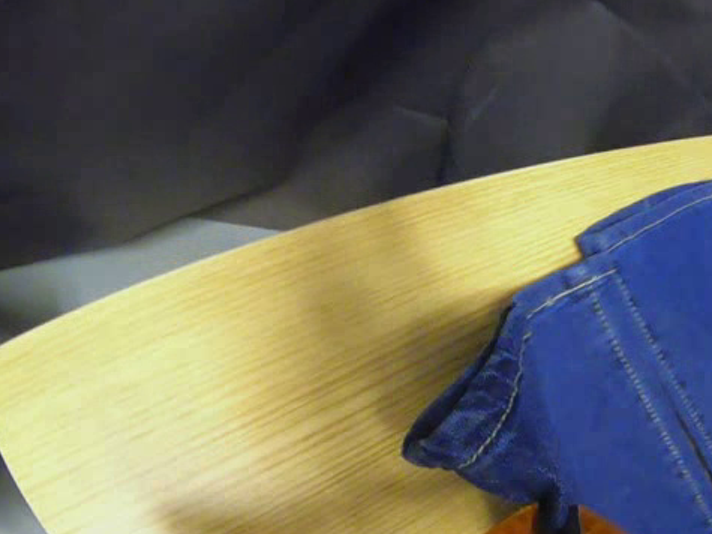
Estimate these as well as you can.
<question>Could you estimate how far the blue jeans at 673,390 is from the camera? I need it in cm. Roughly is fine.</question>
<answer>approximately 23 centimeters</answer>
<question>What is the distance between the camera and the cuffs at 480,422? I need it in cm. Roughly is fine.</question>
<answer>approximately 18 centimeters</answer>
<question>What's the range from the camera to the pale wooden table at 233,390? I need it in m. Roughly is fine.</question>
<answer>approximately 0.18 meters</answer>
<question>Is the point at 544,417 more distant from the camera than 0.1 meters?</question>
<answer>yes</answer>
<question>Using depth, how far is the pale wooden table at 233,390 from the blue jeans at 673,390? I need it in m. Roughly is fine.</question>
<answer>approximately 0.24 meters</answer>
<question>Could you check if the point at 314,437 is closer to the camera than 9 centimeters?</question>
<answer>no</answer>
